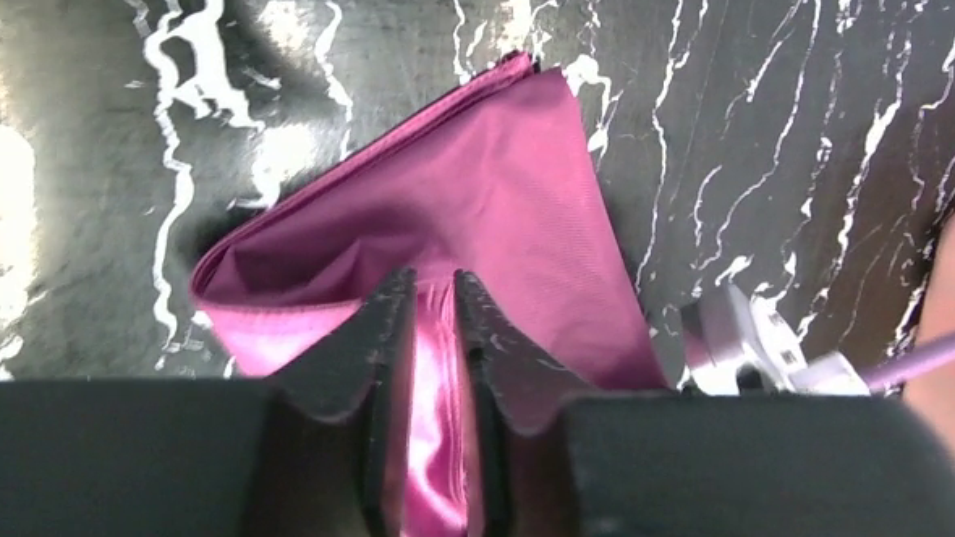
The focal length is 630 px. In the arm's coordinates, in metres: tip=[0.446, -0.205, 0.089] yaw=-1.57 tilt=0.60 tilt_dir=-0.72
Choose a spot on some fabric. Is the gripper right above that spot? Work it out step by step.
Fabric: at (481, 185)
Where the gripper would land: (347, 172)
Error right in the image ~ 0.052 m
Error up in the image ~ -0.014 m
Image right, in the arm's axes = (cos(yaw), sin(yaw)) = (cos(-1.57), sin(-1.57)) = (0.001, -1.000)
Image up, in the arm's axes = (-sin(yaw), cos(yaw)) = (1.000, 0.001)
Move = error right * image right + error up * image up = 0.052 * (0.001, -1.000) + (-0.014) * (1.000, 0.001) = (-0.014, -0.052) m
New position = tip + move = (0.446, -0.205) + (-0.014, -0.052) = (0.432, -0.257) m
Distance to move = sqrt((-0.014)**2 + (-0.052)**2) = 0.054 m
Lined up (within 0.02 m)? 0.054 >= 0.02, so no
